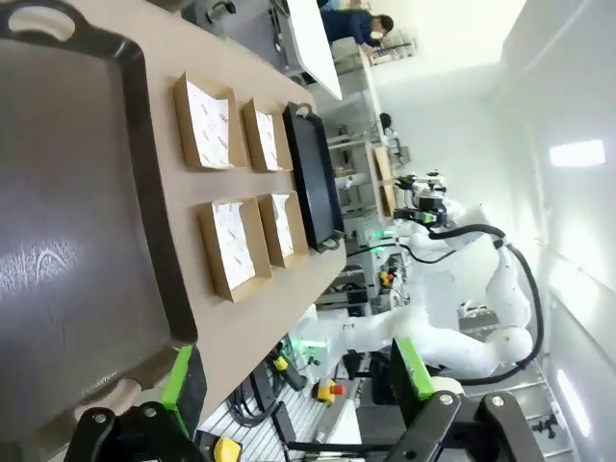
> Which is nearer to us in this shot, the spot at pixel column 319, row 33 or the spot at pixel column 360, row 161? Format: JSON
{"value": "spot at pixel column 319, row 33"}
> Which is nearer to us in this shot, the spot at pixel column 85, row 330 or the spot at pixel column 551, row 385? Format: JSON
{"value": "spot at pixel column 85, row 330"}
> Which is nearer to us in this shot, the spot at pixel column 459, row 62 or the spot at pixel column 141, row 202? Format: JSON
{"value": "spot at pixel column 141, row 202"}
> Depth reading at the spot at pixel column 376, row 372 in centimeters? Format: JSON
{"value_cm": 316}
> I need the actual distance from the spot at pixel column 459, row 62 to the spot at pixel column 551, row 385, not the on-screen one. Answer in centimeters. Format: JSON
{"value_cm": 410}
> How far would I have to move to get from the spot at pixel column 376, row 372 to the spot at pixel column 360, row 161 in a straight line in centimeters? Format: JSON
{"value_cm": 198}
> How far from the spot at pixel column 319, row 33 is the spot at pixel column 141, row 202 in centimeters? Format: JSON
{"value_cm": 149}
